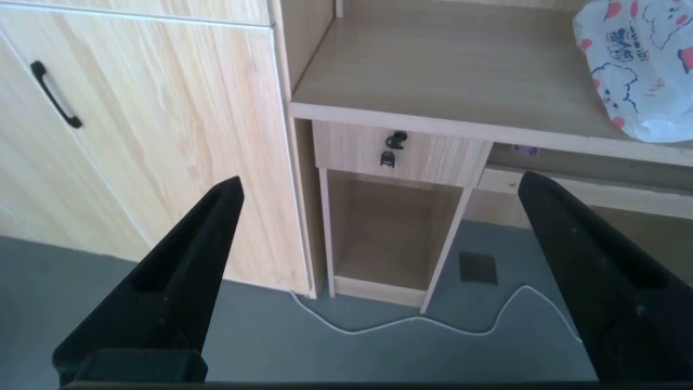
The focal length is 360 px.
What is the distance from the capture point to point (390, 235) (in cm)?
95.6

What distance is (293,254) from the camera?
76.9 centimetres

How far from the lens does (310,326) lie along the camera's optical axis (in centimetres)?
90.8

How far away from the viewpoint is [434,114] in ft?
1.580

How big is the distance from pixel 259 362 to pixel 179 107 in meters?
0.614

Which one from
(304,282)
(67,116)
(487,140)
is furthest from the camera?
(304,282)

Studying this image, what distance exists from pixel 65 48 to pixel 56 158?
27.8 centimetres

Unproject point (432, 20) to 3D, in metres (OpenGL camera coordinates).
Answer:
(0.164, 0.336, -0.665)

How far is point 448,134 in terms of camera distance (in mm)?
483

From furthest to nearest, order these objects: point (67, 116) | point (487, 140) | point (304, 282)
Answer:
point (304, 282) → point (67, 116) → point (487, 140)

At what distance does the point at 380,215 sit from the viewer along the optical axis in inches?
39.17

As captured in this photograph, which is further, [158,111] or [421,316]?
[421,316]

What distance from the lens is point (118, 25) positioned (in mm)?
451

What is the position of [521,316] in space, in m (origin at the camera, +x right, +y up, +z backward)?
(0.465, -0.304, -0.939)

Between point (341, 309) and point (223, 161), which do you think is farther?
point (341, 309)

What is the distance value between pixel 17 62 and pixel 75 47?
0.380ft

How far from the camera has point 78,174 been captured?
2.306ft

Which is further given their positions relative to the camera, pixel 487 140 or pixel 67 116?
pixel 67 116

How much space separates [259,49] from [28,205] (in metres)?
0.766

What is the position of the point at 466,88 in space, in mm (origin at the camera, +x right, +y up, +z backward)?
(178, 165, -524)

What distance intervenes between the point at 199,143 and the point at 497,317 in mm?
829

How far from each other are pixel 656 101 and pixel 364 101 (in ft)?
1.111

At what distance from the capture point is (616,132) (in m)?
0.459
